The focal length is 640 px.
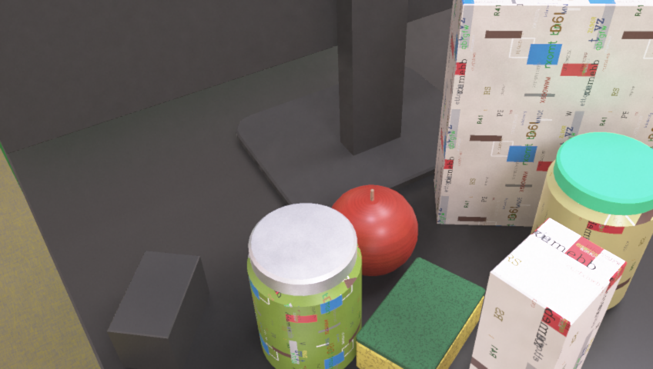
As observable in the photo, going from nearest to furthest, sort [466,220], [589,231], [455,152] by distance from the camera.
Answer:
[589,231] → [455,152] → [466,220]

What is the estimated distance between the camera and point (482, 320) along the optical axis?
29.5 centimetres

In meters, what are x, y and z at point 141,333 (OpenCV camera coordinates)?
(-0.125, 0.101, 0.433)

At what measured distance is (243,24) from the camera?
50.2 cm

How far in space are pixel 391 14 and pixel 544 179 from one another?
0.607 feet

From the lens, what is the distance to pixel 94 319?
0.500 metres

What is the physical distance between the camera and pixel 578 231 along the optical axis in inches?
16.97

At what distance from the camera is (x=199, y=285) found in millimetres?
486

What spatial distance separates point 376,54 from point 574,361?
1.071ft

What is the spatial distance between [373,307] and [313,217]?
11.9cm

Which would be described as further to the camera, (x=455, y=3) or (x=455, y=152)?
(x=455, y=152)

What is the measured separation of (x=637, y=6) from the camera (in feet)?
1.346

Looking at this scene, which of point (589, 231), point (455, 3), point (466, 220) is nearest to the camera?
point (589, 231)

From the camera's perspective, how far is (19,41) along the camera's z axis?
425 mm

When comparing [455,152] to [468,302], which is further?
[455,152]

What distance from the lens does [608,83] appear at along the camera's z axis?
0.451 metres

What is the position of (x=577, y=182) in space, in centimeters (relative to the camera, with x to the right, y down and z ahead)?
(16.5, -0.1, 41.9)

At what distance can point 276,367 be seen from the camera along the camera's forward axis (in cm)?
45.3

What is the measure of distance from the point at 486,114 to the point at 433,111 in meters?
0.190

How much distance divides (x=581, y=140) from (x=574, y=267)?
0.669 feet

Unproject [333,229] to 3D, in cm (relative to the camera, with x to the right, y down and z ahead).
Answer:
(0.4, 2.9, 40.9)

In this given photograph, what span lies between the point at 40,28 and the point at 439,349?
341 millimetres
